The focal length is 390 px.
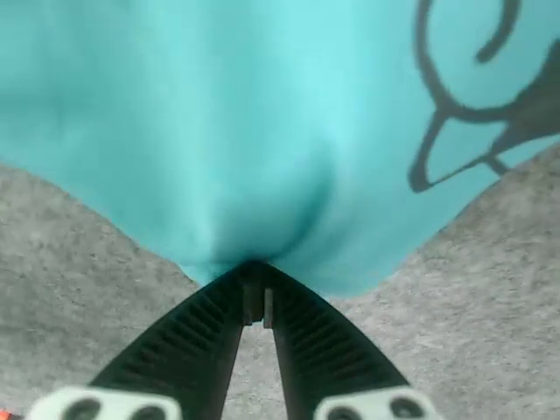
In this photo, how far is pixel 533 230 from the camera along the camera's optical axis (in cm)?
12.7

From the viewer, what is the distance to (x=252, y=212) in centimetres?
11.9

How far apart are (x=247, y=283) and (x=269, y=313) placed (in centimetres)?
1.1

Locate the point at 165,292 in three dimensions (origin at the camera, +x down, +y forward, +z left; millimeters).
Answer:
(31, 151, 47)

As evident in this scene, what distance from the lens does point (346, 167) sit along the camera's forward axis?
11.0 cm

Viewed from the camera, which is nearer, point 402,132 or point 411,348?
point 402,132

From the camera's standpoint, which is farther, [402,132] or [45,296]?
[45,296]

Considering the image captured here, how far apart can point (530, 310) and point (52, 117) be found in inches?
6.80

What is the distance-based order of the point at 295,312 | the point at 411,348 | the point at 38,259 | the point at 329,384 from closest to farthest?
1. the point at 329,384
2. the point at 295,312
3. the point at 38,259
4. the point at 411,348

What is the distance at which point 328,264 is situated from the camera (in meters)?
0.130

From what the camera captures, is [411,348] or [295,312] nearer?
[295,312]

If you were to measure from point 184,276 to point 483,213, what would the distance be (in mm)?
104

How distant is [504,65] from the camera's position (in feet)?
0.320

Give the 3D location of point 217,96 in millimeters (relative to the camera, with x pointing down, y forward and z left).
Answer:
(-29, 102, 18)

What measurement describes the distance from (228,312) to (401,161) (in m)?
0.063

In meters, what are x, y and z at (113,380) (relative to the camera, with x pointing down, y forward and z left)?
(0.036, 0.083, 0.037)

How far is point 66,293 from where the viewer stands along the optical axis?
0.499 ft

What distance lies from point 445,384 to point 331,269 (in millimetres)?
99

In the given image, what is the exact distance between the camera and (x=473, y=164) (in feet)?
0.359

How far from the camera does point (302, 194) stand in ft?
0.378

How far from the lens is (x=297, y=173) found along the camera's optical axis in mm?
112

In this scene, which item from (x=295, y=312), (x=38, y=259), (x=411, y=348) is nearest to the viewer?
(x=295, y=312)

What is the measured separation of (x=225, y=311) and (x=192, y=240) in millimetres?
30
